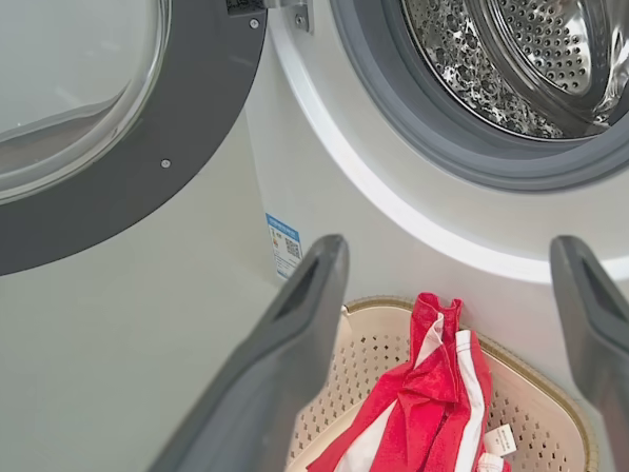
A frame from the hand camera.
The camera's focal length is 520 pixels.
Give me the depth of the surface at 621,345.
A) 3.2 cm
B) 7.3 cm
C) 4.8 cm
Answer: B
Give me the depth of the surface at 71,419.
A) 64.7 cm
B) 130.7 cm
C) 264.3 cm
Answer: A
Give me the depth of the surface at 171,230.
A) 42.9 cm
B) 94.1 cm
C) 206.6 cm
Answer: B
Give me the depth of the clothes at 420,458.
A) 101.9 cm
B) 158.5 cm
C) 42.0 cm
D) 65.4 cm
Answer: C
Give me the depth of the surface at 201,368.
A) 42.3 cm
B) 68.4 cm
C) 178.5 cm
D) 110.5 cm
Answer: B
